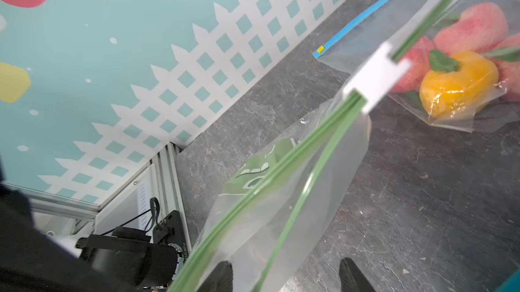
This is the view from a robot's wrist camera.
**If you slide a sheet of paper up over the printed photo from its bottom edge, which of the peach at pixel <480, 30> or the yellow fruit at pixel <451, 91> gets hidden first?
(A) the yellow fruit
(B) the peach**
(A) the yellow fruit

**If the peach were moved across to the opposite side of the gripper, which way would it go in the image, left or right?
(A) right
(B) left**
(B) left

